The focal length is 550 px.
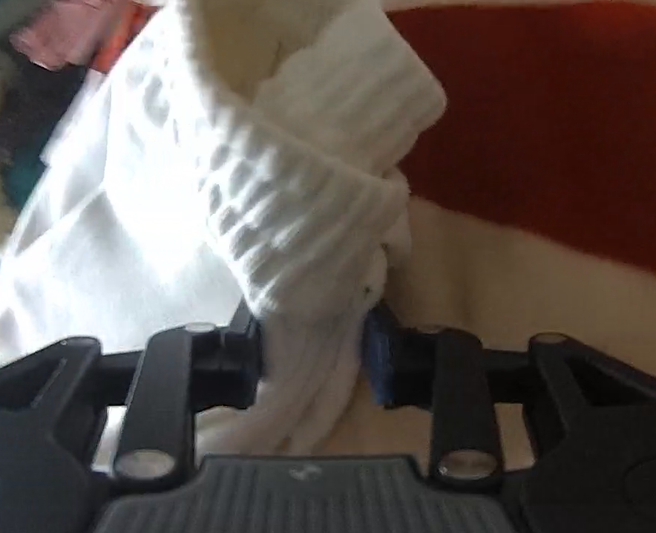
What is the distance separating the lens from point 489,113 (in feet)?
0.554

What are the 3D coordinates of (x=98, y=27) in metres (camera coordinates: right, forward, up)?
(-0.502, 1.042, 0.505)

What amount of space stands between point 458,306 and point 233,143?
0.286 ft

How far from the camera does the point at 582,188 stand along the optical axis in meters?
0.138

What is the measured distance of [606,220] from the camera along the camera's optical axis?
0.430ft

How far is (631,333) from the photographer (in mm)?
118

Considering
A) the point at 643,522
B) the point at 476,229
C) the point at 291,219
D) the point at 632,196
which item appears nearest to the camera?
the point at 643,522

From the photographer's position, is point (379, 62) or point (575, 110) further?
point (575, 110)

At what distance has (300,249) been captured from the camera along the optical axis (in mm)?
105

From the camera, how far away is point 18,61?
1.136 meters

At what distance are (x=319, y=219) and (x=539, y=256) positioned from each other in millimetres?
72

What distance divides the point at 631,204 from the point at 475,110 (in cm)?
6.6

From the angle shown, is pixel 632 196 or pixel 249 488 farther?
pixel 632 196

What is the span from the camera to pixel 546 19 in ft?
0.527

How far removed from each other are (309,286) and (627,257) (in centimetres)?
8.0

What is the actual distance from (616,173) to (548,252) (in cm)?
2.8

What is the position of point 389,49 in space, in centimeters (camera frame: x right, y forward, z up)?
(1.3, 10.6, 4.4)

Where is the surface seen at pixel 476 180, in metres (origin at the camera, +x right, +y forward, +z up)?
(0.046, 0.166, 0.026)

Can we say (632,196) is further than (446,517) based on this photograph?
Yes

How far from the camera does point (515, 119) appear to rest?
6.34 inches

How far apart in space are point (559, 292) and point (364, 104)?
0.072 m

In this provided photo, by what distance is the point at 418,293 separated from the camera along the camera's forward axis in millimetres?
170

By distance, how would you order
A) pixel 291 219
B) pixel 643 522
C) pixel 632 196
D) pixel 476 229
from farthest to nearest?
pixel 476 229 > pixel 632 196 > pixel 291 219 > pixel 643 522
